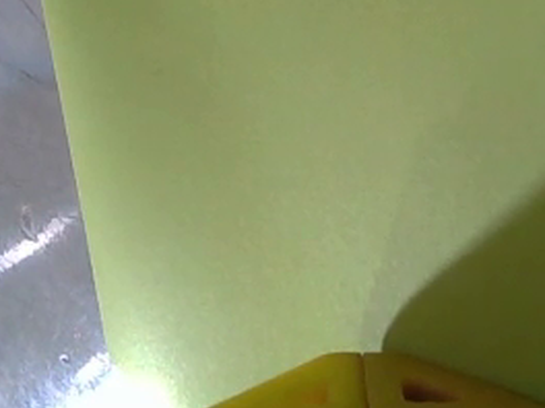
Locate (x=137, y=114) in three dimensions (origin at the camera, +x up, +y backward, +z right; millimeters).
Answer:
(12, -107, -17)

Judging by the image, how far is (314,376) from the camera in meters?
0.087

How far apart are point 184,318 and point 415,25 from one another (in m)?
0.072

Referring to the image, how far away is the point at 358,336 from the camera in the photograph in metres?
0.094

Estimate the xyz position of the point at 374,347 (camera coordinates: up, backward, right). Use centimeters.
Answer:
(-1.6, -9.3, 1.2)

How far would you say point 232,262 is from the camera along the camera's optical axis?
0.354 ft

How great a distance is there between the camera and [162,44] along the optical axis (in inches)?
3.76

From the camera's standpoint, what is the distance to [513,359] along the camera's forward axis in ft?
0.253

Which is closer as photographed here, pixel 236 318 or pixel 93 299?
pixel 236 318

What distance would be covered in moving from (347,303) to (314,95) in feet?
0.085

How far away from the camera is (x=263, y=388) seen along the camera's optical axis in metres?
0.085

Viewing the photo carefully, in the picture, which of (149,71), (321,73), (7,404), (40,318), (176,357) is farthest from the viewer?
(7,404)

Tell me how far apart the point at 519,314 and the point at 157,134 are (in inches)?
2.07

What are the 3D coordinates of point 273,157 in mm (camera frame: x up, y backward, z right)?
(5, -90, 0)

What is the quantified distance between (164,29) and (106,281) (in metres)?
0.060

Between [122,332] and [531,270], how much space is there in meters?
0.092

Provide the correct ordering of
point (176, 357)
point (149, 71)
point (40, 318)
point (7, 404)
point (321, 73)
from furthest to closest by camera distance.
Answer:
point (7, 404), point (40, 318), point (176, 357), point (149, 71), point (321, 73)

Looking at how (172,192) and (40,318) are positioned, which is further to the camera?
(40,318)

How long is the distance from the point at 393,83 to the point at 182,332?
0.227ft

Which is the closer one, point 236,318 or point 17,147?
point 236,318

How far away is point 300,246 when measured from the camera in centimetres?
9.4

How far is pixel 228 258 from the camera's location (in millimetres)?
108

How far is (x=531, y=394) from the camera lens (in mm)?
78
